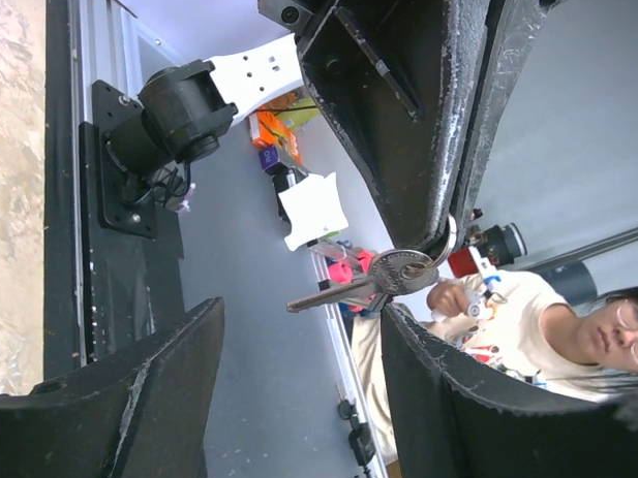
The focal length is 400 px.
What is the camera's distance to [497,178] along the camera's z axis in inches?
104.48

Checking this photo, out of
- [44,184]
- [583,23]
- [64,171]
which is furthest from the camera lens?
[583,23]

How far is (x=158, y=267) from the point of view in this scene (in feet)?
1.480

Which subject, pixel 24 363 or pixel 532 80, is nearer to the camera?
pixel 24 363

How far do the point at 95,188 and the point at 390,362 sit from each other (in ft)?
1.331

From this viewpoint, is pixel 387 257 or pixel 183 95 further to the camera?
pixel 183 95

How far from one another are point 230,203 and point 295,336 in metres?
0.241

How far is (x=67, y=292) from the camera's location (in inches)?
13.82

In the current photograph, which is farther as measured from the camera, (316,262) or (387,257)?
(316,262)

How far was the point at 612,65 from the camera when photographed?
2531mm

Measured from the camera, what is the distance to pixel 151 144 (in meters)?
0.429

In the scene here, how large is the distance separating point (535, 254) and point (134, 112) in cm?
247.1

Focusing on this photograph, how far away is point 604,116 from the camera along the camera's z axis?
2.471 meters

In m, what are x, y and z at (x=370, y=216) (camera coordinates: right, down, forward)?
(0.342, -0.150, 2.667)

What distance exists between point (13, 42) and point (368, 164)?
0.468m

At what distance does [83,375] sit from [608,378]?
1057 mm

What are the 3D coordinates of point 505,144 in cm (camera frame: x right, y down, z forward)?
(125.7, -64.2, 269.8)

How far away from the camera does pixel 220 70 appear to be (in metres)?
0.403

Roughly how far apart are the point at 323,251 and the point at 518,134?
231.7 centimetres

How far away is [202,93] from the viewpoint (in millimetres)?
397

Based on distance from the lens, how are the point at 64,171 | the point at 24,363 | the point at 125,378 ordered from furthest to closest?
the point at 64,171 → the point at 24,363 → the point at 125,378

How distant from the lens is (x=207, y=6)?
0.639 metres

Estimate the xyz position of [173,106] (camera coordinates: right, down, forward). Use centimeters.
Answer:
(-14.1, -12.8, 38.9)
